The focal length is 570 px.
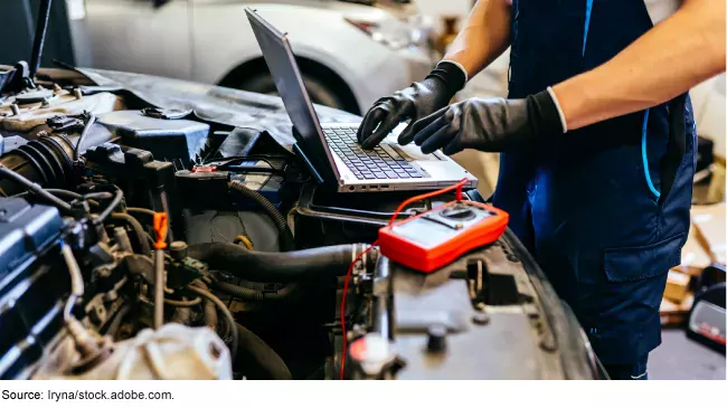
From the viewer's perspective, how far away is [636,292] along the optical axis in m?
1.08

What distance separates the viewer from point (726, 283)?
2.04 metres

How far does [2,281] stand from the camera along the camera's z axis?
0.63 metres

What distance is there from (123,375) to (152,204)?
0.44 metres

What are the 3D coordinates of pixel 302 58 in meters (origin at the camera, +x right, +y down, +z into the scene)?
(-0.28, -0.67, 2.62)

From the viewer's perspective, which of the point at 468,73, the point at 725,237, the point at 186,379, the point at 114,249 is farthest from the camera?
the point at 725,237

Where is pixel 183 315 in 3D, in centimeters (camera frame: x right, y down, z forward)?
(-28, 17, 88)

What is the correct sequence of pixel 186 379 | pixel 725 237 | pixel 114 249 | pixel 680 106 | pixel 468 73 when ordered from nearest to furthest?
1. pixel 186 379
2. pixel 114 249
3. pixel 680 106
4. pixel 468 73
5. pixel 725 237

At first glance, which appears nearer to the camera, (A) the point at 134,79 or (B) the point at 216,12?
(A) the point at 134,79

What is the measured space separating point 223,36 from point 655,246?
7.01 ft

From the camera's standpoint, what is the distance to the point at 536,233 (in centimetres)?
118

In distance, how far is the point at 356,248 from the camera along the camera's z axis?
2.97 ft

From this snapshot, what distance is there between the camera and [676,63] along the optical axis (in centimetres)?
89

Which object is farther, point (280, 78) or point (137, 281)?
point (280, 78)

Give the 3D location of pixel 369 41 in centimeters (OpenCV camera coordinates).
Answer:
(3, -77, 267)

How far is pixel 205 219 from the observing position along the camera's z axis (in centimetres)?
111

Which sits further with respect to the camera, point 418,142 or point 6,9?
point 6,9

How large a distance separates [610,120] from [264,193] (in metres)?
0.66

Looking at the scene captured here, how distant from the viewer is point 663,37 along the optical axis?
889 millimetres

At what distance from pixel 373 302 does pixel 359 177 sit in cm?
34

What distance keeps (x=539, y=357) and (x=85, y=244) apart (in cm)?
59

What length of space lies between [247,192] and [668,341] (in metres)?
1.81

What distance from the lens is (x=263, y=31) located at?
106cm
